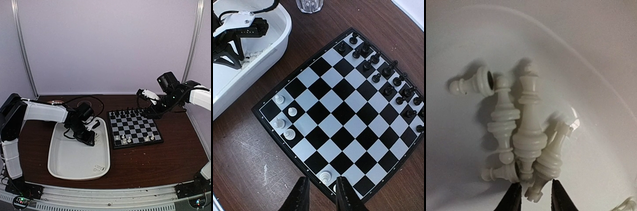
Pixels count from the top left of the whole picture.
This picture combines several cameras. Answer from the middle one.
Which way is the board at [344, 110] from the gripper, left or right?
right
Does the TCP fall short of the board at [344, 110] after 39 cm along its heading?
Nope
